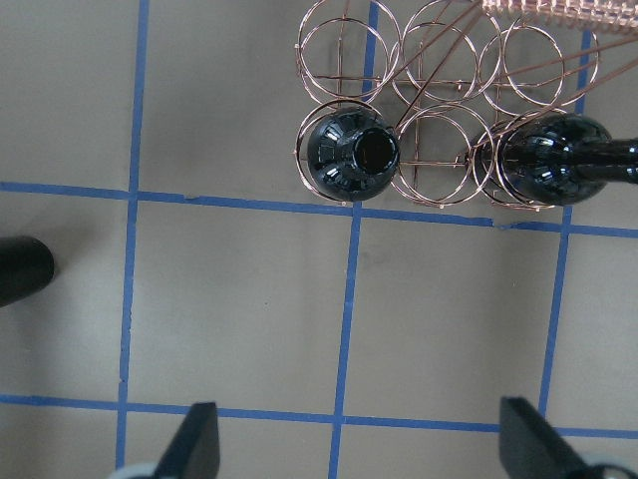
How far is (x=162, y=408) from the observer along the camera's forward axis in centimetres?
52.2

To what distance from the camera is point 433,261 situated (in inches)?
20.42

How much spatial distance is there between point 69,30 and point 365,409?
524 millimetres

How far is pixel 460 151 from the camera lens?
507 millimetres

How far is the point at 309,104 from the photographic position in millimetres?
498

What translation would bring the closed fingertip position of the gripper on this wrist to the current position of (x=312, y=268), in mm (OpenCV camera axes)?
(-25, -24, 355)

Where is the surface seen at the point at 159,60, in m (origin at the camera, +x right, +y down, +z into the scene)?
(-0.175, -0.187, 0.488)

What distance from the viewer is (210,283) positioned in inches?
20.14

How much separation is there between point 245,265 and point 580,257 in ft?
1.247

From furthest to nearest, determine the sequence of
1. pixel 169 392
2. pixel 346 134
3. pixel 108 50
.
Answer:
pixel 169 392 > pixel 108 50 > pixel 346 134

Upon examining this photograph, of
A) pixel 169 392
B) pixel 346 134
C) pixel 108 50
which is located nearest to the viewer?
pixel 346 134

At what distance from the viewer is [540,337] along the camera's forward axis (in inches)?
20.91

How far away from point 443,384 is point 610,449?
0.728 feet

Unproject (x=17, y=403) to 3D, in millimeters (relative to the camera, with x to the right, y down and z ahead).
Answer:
(-347, 188, 515)

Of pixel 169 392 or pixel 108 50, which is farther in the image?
pixel 169 392

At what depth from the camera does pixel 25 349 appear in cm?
51.0

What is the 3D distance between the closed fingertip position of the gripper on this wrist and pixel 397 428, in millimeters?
415

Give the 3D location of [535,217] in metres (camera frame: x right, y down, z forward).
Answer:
(0.237, -0.022, 0.518)

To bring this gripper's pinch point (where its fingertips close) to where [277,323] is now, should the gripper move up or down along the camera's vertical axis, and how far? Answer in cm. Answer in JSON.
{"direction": "down", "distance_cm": 3.8}

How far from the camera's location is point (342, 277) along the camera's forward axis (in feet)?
1.694

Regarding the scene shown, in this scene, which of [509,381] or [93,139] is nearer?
[93,139]

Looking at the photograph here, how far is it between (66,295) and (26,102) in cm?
21.1

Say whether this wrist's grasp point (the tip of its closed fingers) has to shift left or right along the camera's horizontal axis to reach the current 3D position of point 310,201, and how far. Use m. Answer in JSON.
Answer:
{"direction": "left", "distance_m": 0.027}

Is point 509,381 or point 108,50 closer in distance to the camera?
point 108,50

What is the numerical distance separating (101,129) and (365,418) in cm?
43.4

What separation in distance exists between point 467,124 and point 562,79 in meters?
0.109

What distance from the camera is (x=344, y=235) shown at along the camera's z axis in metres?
0.512
